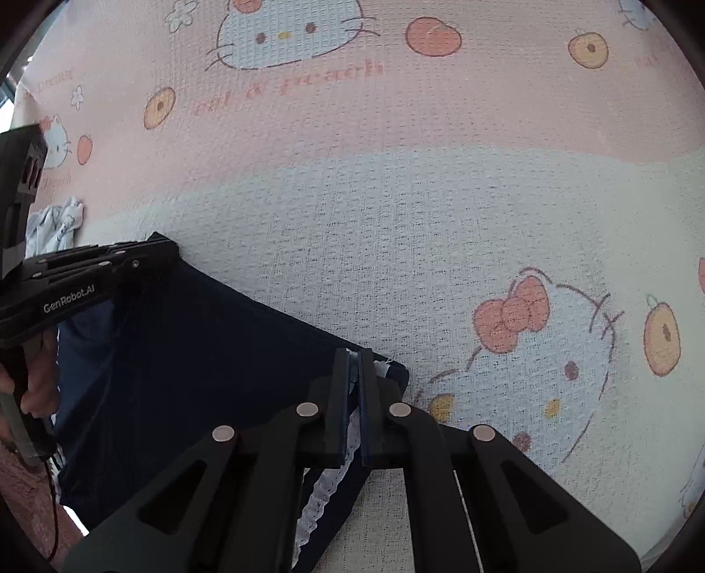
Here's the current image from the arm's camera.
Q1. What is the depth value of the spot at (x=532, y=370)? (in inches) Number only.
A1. 5

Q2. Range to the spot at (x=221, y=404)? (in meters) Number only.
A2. 0.15

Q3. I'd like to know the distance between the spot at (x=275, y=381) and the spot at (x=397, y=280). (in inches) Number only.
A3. 4

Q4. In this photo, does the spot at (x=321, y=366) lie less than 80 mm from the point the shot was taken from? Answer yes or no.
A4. no

